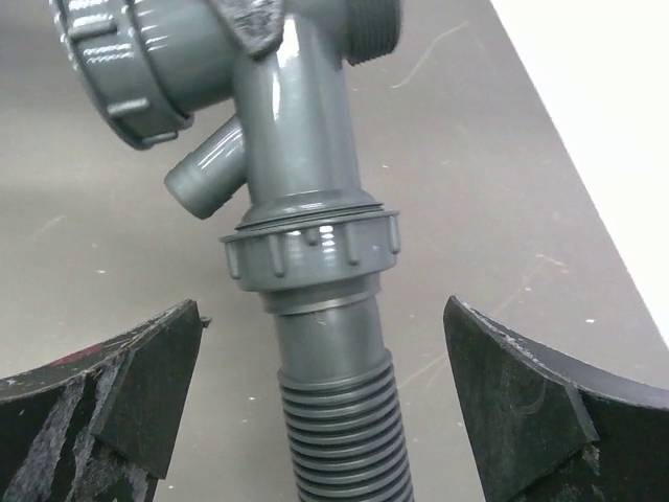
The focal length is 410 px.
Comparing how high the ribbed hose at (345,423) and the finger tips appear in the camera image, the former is lower.
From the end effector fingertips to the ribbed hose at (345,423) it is 1.5 in.
